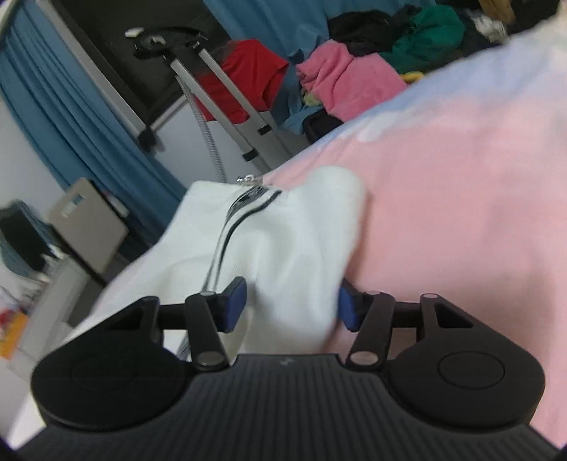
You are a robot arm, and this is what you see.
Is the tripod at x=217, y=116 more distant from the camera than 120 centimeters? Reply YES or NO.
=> NO.
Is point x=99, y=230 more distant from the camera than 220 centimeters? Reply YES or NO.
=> NO.
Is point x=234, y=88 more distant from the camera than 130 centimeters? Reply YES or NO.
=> NO.
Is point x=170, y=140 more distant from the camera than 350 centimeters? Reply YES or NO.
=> NO.
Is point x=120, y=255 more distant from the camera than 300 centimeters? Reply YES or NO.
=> NO.
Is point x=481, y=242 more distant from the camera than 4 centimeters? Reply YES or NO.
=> YES.
